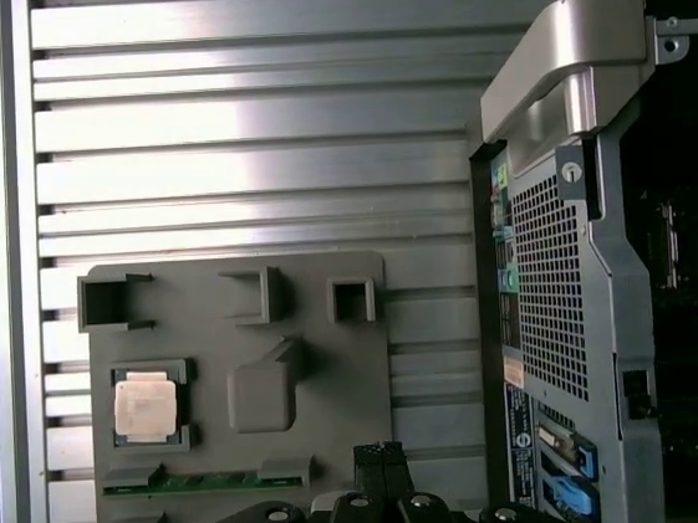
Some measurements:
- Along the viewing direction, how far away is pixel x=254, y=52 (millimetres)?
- Around 379 mm.
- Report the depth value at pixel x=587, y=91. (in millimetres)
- Around 209 mm.
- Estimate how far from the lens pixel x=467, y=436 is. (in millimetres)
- Around 363 mm.
